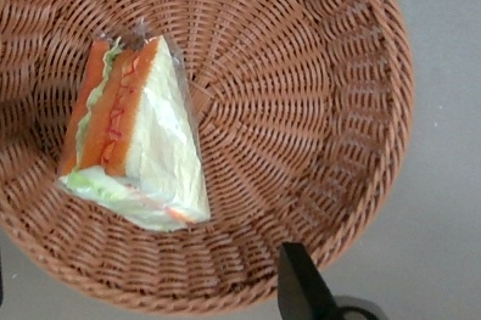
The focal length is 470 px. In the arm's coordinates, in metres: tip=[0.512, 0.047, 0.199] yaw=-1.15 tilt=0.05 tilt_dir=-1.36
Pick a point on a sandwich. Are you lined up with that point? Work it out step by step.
Sandwich: pixel (140, 142)
Spot straight below the gripper: (146, 176)
Gap right in the image: about -0.003 m
Gap up in the image: about 0.016 m
Image right, in the arm's axes = (cos(yaw), sin(yaw)) = (cos(-1.15), sin(-1.15)) = (0.408, -0.913)
Image up, in the arm's axes = (-sin(yaw), cos(yaw)) = (0.913, 0.408)
Move = gap right * image right + gap up * image up = -0.003 * (0.408, -0.913) + 0.016 * (0.913, 0.408) = (0.013, 0.009) m
New position = tip + move = (0.512, 0.047) + (0.013, 0.009) = (0.525, 0.056) m
Distance to move = sqrt(0.013^2 + 0.009^2) = 0.016 m
Lined up (within 0.02 m)? 0.016 < 0.02, so yes
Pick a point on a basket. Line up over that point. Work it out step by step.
Basket: pixel (322, 44)
Spot straight below the gripper: (146, 176)
Gap right in the image: about 0.126 m
Gap up in the image: about 0.059 m
Image right, in the arm's axes = (cos(yaw), sin(yaw)) = (cos(-1.15), sin(-1.15)) = (0.408, -0.913)
Image up, in the arm's axes = (-sin(yaw), cos(yaw)) = (0.913, 0.408)
Move = gap right * image right + gap up * image up = 0.126 * (0.408, -0.913) + 0.059 * (0.913, 0.408) = (0.105, -0.091) m
New position = tip + move = (0.512, 0.047) + (0.105, -0.091) = (0.617, -0.044) m
Distance to move = sqrt(0.105^2 + (-0.091)^2) = 0.139 m
Lined up before the move (within 0.02 m)? 0.139 >= 0.02, so no
